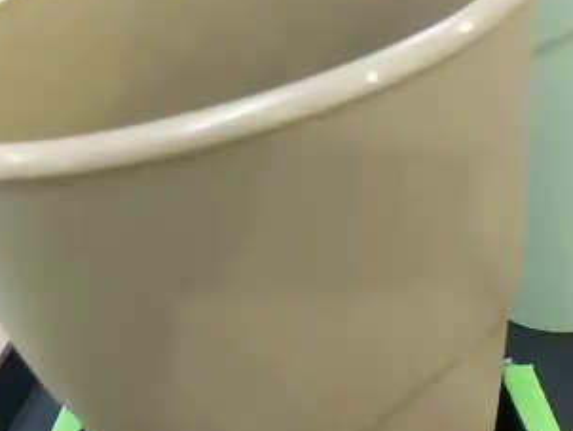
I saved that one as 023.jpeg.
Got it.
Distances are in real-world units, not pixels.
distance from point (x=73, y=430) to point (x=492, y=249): 0.079 m.
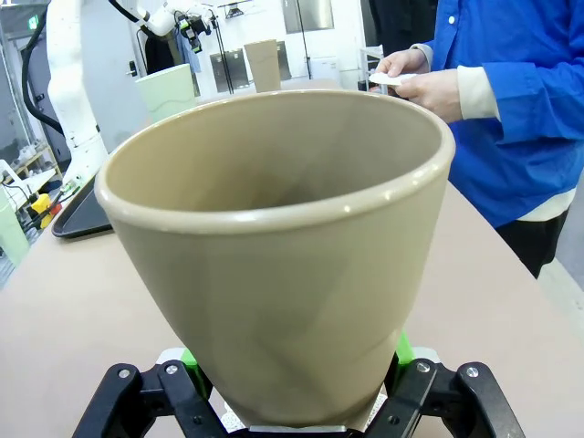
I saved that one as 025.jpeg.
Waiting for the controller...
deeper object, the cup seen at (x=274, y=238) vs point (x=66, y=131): Point (x=66, y=131).
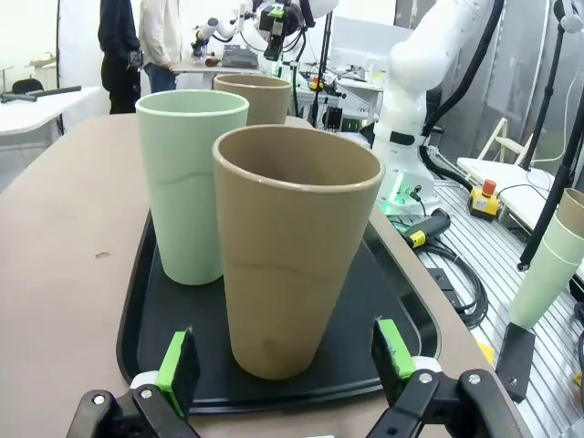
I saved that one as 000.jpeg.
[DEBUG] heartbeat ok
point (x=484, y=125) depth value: 2.789 m.
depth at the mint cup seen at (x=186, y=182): 0.219 m.
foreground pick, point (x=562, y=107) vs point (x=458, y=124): Point (x=562, y=107).
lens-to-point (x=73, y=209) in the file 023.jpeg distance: 0.052 m.
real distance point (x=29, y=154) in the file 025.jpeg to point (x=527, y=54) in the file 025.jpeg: 3.655 m.
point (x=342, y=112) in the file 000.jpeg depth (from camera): 2.126 m.
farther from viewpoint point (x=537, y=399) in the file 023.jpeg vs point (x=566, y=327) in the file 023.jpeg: Point (x=566, y=327) in the file 023.jpeg.
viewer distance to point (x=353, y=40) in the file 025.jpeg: 3.747 m.
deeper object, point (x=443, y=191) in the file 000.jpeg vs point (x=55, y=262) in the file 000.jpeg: Point (x=443, y=191) in the file 000.jpeg.
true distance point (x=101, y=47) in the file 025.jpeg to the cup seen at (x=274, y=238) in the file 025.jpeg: 4.604 m.
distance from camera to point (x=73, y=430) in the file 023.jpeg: 0.112 m.
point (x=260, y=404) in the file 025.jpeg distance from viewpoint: 0.087 m.
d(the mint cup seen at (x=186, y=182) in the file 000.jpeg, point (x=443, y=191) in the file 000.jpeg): 0.853 m.
